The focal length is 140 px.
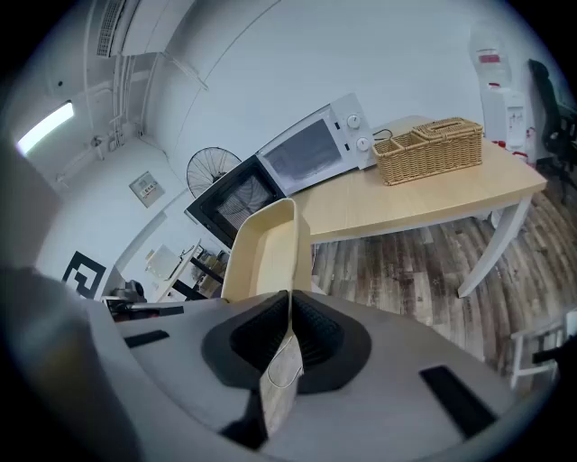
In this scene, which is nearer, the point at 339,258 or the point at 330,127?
the point at 330,127

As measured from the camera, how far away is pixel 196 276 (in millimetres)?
2220

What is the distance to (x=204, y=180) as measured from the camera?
4.459ft

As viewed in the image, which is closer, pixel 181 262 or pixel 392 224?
pixel 392 224

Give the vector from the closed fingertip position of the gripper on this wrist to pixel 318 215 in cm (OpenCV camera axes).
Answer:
(9.9, -9.3, 31.2)

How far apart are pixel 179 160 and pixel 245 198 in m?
2.53

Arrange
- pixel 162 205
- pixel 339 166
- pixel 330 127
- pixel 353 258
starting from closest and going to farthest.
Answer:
pixel 330 127
pixel 339 166
pixel 353 258
pixel 162 205

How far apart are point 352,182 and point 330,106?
0.26m

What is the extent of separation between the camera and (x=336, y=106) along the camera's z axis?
315 millimetres

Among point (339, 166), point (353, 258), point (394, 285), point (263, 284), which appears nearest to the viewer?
point (263, 284)

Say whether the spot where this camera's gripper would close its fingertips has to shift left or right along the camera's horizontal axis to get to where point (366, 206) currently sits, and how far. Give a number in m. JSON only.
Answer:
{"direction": "right", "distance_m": 0.207}

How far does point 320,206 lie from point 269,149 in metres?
0.31

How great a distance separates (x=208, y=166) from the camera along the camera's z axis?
1.25m

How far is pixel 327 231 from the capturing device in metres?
0.34

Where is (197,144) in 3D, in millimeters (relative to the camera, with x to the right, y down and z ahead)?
(-1282, -1167, 1526)

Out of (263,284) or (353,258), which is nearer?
(263,284)

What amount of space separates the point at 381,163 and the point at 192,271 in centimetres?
298.3

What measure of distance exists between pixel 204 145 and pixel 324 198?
1917 millimetres

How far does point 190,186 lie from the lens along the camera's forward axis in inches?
54.28

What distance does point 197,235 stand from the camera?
255.5 centimetres

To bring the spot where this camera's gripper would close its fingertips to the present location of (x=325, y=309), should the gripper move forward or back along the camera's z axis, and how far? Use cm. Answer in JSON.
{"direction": "back", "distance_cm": 3.0}

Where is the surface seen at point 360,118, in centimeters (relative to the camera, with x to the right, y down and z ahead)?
(21.0, -32.5, 31.3)

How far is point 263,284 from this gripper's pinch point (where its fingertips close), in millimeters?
79

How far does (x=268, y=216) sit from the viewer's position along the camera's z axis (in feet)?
0.67

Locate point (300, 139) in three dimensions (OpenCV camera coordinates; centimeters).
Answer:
(4.3, -33.2, 45.8)

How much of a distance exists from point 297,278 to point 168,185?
10.866 ft

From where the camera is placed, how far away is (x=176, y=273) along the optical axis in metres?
1.09
